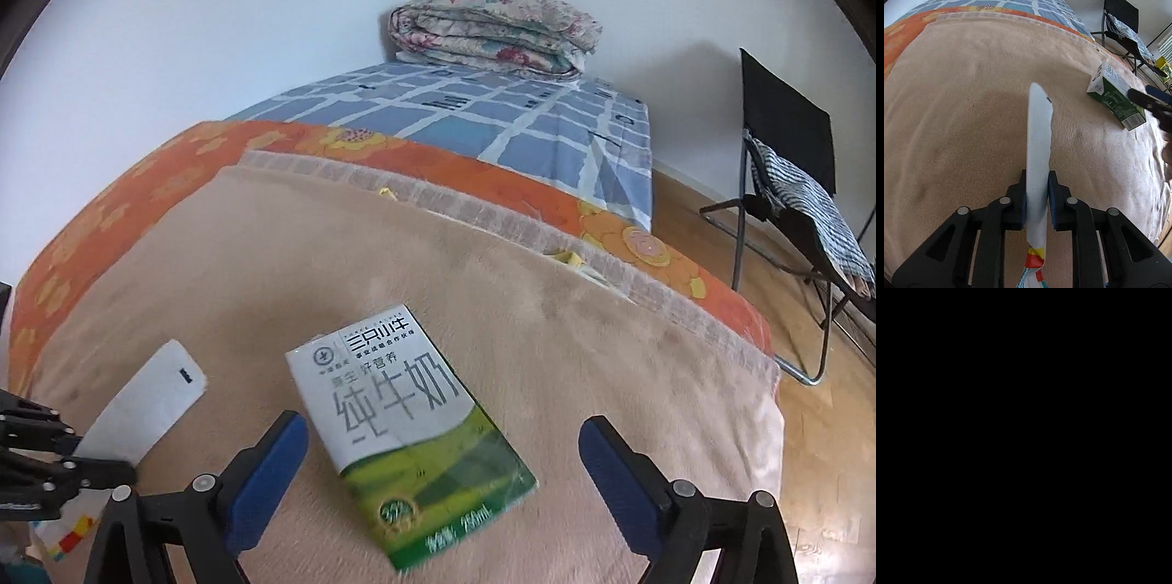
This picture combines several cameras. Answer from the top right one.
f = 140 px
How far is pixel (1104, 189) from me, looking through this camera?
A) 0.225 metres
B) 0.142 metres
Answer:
B
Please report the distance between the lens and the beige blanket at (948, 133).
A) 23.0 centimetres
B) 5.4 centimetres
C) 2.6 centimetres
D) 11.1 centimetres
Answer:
D
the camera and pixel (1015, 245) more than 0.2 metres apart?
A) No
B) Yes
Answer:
A
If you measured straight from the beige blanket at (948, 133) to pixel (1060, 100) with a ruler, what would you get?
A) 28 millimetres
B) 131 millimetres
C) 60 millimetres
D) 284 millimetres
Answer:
B
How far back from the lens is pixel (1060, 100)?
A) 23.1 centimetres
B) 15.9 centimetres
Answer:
B
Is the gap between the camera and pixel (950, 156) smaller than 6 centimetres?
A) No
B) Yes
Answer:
A
